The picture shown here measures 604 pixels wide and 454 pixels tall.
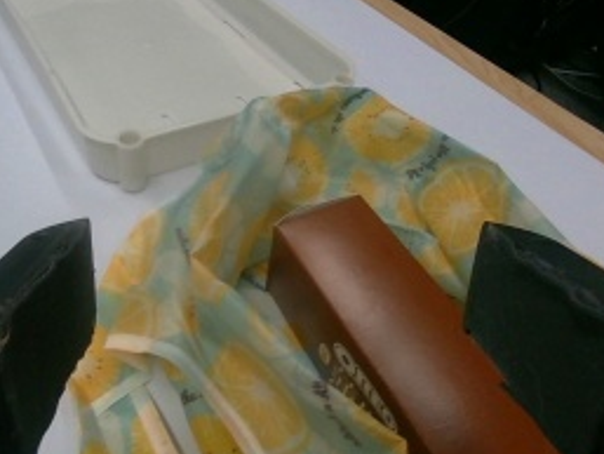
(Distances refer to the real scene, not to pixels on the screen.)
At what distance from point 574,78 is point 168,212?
2016mm

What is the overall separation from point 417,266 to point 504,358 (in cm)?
14.1

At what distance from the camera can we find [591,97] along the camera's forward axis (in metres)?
1.859

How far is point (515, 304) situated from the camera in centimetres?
8.8

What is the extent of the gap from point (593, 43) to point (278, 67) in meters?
1.941

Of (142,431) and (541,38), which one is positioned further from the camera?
(541,38)

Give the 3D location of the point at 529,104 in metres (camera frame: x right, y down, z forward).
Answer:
(0.211, -0.115, 0.514)

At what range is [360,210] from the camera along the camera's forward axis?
0.250 meters

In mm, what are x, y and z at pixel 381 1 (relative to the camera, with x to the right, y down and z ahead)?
(93, -271, 631)

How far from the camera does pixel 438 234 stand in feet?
0.907

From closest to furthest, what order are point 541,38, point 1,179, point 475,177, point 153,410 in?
point 153,410 < point 475,177 < point 1,179 < point 541,38

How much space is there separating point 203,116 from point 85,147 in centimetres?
10.1

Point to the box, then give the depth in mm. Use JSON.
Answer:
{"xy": [391, 335], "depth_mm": 208}

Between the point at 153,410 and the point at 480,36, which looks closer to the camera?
the point at 153,410

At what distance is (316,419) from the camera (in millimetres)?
179

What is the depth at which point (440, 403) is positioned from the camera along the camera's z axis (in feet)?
0.629

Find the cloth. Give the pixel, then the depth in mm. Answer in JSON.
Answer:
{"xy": [175, 276], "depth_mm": 231}

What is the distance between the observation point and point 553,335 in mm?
80

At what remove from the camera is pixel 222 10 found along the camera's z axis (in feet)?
1.591
